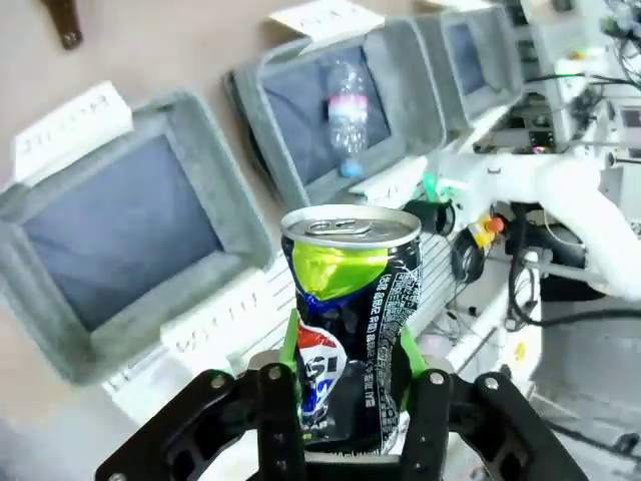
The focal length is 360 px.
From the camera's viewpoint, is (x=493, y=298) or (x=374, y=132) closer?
(x=374, y=132)

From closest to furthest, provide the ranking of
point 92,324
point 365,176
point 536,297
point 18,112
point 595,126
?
point 18,112
point 92,324
point 365,176
point 536,297
point 595,126

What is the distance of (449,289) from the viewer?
40.02 inches

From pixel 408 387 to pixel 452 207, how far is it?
0.781 meters

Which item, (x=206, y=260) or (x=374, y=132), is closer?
(x=206, y=260)

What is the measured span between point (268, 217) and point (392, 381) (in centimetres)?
40.6

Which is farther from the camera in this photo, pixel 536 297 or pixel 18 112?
pixel 536 297

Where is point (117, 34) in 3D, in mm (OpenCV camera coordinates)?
(-244, -254, 337)

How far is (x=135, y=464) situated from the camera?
71 millimetres

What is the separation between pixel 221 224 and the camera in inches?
17.64

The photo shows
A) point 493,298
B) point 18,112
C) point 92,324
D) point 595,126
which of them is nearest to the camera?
point 18,112

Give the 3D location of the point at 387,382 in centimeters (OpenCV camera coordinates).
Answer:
(2.4, 4.9, 12.3)

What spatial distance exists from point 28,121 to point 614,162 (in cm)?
301.0

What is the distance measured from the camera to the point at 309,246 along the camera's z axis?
112 millimetres

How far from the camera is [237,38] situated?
42.4 cm

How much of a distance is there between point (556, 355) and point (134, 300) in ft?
10.076

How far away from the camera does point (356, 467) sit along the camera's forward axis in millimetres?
79

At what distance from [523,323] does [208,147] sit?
1.094 meters

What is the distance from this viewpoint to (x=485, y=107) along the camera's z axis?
70.8cm

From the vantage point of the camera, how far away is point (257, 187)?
489mm

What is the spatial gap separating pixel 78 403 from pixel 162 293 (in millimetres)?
205

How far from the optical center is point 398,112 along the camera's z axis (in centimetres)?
57.4

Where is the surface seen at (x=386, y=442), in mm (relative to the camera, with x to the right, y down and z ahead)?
(25, 75, 124)
